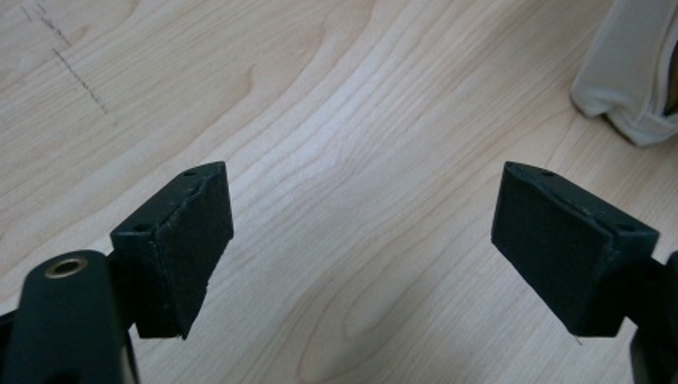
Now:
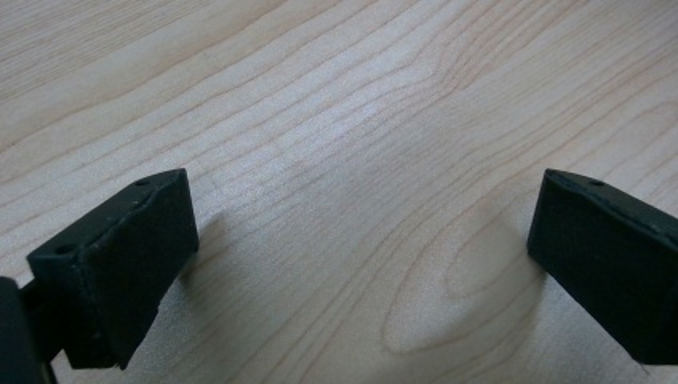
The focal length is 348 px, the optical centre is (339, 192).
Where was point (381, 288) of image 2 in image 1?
[297, 338]
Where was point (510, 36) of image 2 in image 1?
[394, 125]
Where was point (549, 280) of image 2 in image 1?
[418, 318]
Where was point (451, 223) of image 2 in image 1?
[347, 282]
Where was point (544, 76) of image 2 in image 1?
[419, 156]
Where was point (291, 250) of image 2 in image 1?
[233, 316]
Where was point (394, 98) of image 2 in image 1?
[305, 188]
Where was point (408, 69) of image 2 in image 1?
[316, 163]
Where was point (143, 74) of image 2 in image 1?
[117, 190]
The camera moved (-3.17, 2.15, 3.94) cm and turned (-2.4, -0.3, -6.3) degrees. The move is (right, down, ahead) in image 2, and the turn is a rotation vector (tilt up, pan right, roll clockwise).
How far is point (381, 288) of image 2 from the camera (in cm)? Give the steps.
Same point in image 1: (297, 338)
Lens distortion: small
Without the rotation = (297, 338) rotated by (2.4, 0.3, 6.3) degrees = (285, 316)
Disparity in x = 285 - 381 = -96 px
Pixels from centre = 285 - 339 = -54 px
Depth = (focal length * move right - pixels from centre * move ahead) / disparity = (348 * (-3.17) - (-54) * 3.94) / (-96) = (-1103.16 - (-212.76)) / (-96) = -890.4 / (-96) = 9.3 cm
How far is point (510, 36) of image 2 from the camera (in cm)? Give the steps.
Same point in image 1: (394, 125)
Lens distortion: small
Without the rotation = (394, 125) rotated by (2.4, 0.3, 6.3) degrees = (404, 116)
Disparity in x = 404 - 510 = -106 px
Pixels from centre = 404 - 339 = 65 px
Depth = (focal length * move right - pixels from centre * move ahead) / disparity = (348 * (-3.17) - 65 * 3.94) / (-106) = (-1103.16 - 256.1) / (-106) = -1359.26 / (-106) = 12.8 cm
